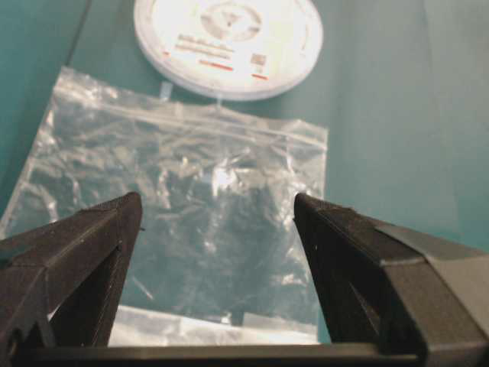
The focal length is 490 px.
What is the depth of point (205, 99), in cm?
40.9
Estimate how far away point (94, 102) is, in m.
0.392
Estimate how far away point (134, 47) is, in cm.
43.0
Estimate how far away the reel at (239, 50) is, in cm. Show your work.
True span: about 16.0 cm
Edges: (142, 50), (319, 50)
Span in pixels = 319 - 142 = 177 px
Distance from the camera = focal length * true span / span in pixels = 490 * 16.0 / 177 = 44.3 cm
